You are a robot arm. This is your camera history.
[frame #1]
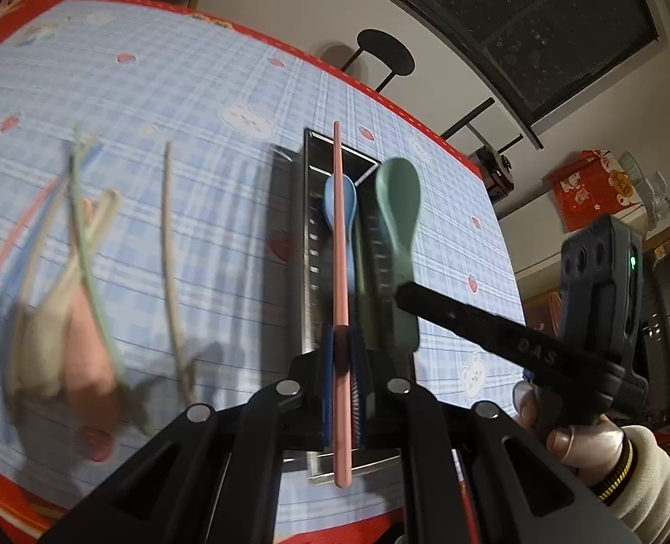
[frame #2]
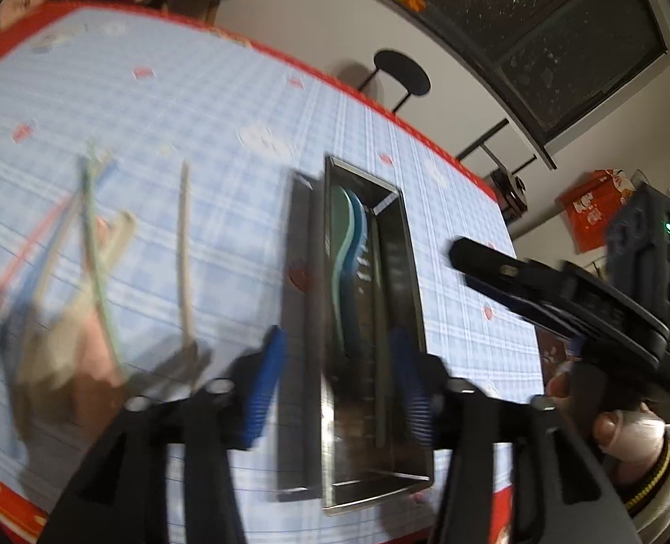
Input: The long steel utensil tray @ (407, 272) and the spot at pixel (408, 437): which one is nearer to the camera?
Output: The spot at pixel (408, 437)
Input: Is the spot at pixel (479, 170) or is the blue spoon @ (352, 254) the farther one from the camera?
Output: The spot at pixel (479, 170)
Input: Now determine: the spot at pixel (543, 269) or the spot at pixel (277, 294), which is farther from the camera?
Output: The spot at pixel (277, 294)
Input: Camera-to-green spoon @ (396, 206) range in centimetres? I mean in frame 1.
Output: 20.9cm
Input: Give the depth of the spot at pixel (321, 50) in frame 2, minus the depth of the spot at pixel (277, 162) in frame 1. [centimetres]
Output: 65.1cm
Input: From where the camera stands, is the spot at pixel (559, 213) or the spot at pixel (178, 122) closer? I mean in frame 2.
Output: The spot at pixel (178, 122)
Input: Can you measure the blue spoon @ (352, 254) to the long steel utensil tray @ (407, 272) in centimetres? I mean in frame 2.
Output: 5.2cm
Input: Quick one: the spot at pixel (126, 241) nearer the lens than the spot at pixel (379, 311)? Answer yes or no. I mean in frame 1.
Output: Yes
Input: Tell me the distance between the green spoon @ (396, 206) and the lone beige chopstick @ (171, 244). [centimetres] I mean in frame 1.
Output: 16.8cm
